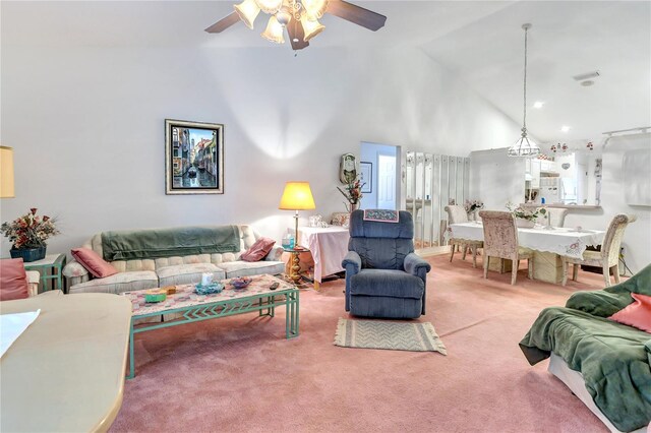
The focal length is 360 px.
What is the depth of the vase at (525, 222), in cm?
494.1
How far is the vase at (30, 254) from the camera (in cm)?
303.3
